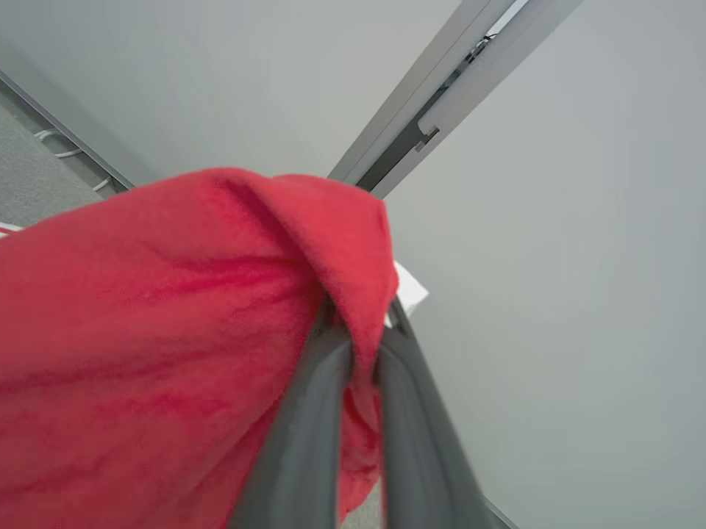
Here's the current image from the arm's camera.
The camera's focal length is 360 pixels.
Query: Roughly how far is the spot at pixel (446, 311) from the spot at pixel (423, 153) in the actual scene?
Result: 22.4 cm.
Query: Roughly how far is the spot at pixel (93, 134) from the spot at pixel (496, 76) in the actual scene?
Result: 56.8 cm.
Query: Roughly how far is the spot at pixel (480, 440) from the spot at pixel (490, 296) in the actual scene?
Result: 31.4 cm.
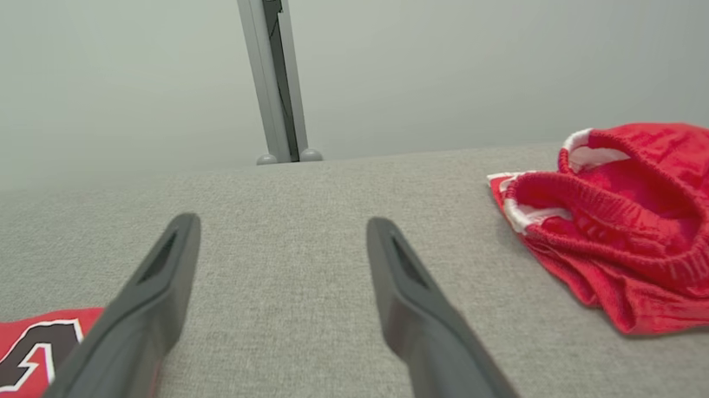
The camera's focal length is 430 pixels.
Query: Roughly how far is the spot at pixel (373, 86) from the spot at pixel (18, 378) in the actual scene?
Result: 60.0 cm.
Query: Roughly how far is the spot at pixel (654, 280) from the spot at pixel (253, 101) in the actual scene?
Result: 58.7 cm.
Query: Roughly how far is the spot at pixel (523, 234) from the spot at pixel (37, 9) in the actual scene?
Result: 75.2 cm.
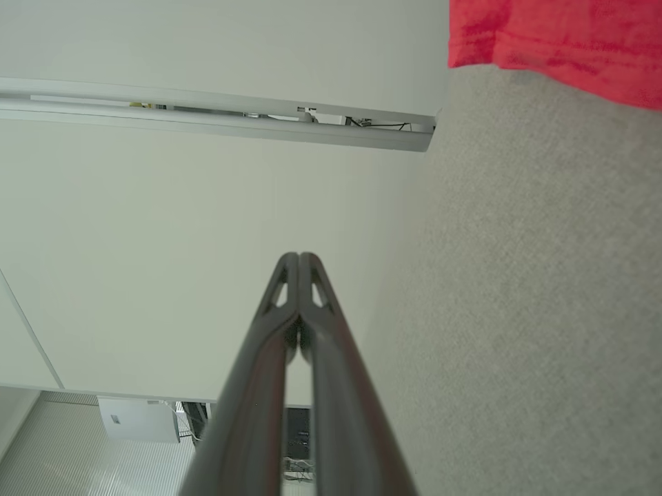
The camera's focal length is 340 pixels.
Query: Roughly how far is the spot at pixel (426, 439) from the spot at pixel (649, 50) in the actual scene?
Result: 29.1 cm.
Query: Roughly how far is the spot at pixel (65, 269) from the spot at pixel (243, 198) in the actual scene?
Result: 53.2 cm.
Query: Roughly how far is the spot at pixel (279, 140) from the spot at pixel (519, 147) in the actual scene?
Result: 51.2 cm.
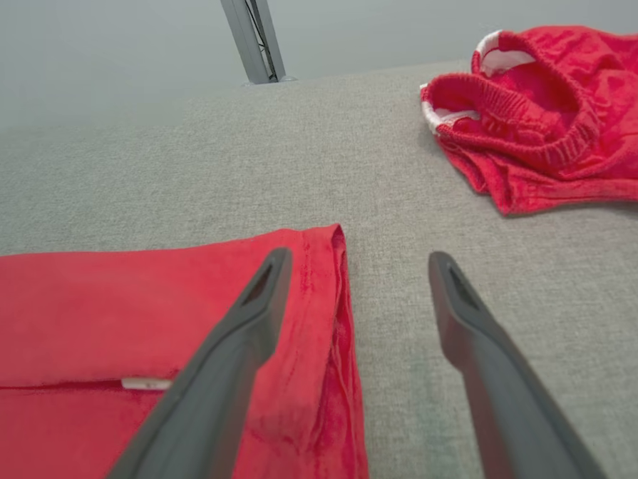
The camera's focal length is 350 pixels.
Query: Roughly how far is the spot at pixel (262, 115) from the spot at pixel (7, 8) in the actual scene?
Result: 59.9 cm.
Query: Roughly how far is the spot at pixel (306, 349) from the spot at pixel (319, 63) in the actual scene?
Result: 60.6 cm.
Query: Roughly how far is the spot at pixel (290, 354) from the spot at pixel (448, 93) in the actual scene?
Result: 18.5 cm.
